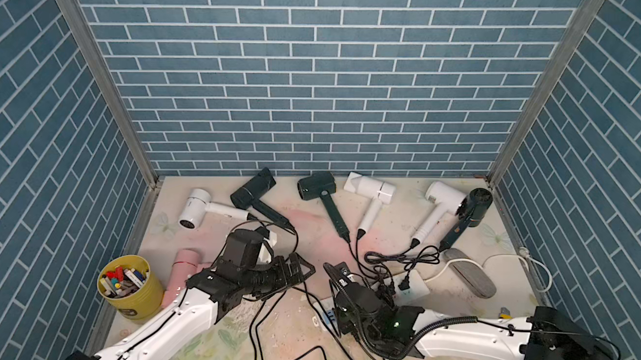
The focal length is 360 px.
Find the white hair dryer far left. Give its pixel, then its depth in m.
(196, 205), 1.093 m
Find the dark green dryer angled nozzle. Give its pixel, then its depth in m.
(249, 195), 1.114 m
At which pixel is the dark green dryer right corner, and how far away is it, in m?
(471, 210), 1.068 m
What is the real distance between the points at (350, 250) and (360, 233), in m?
0.064
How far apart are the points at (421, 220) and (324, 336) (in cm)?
47.8
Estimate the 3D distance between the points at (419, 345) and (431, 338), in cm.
3.2
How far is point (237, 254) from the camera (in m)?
0.636
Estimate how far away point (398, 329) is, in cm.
62.0
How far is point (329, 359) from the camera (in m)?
0.851
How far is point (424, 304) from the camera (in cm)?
93.6
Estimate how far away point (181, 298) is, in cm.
56.1
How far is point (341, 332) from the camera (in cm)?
77.9
